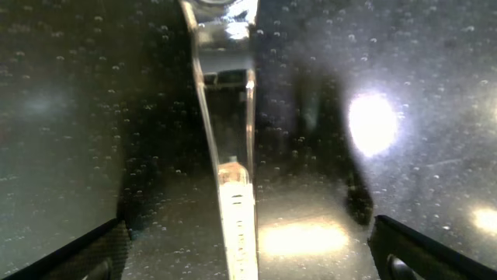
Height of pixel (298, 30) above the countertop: 0 centimeters.
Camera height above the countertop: 8 centimeters.
